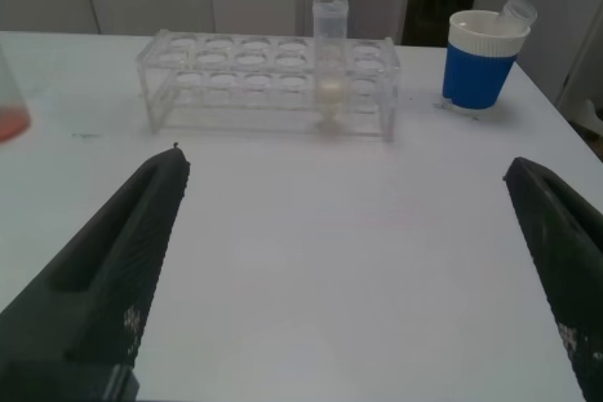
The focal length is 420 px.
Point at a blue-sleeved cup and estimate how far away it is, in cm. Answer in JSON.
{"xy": [486, 39], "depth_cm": 39.6}
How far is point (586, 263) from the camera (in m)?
0.085
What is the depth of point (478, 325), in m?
0.261
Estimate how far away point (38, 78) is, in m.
0.497
